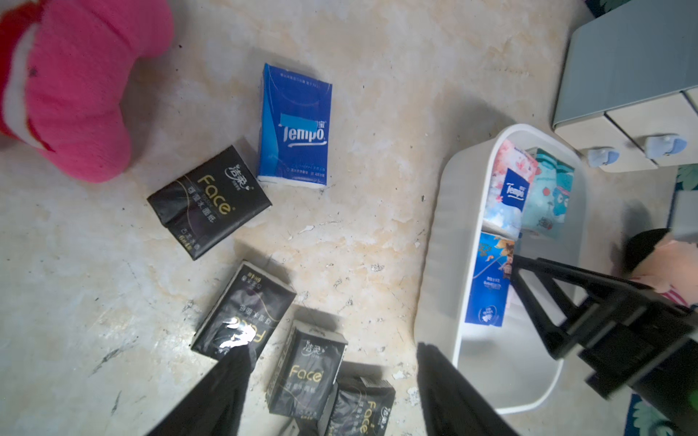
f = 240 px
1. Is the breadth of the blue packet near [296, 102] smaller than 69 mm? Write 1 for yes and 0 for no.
1
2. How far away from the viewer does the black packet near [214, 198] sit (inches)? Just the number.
6.3
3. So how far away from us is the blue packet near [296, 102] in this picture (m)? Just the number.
0.173
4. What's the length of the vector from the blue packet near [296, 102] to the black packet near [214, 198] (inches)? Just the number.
3.3
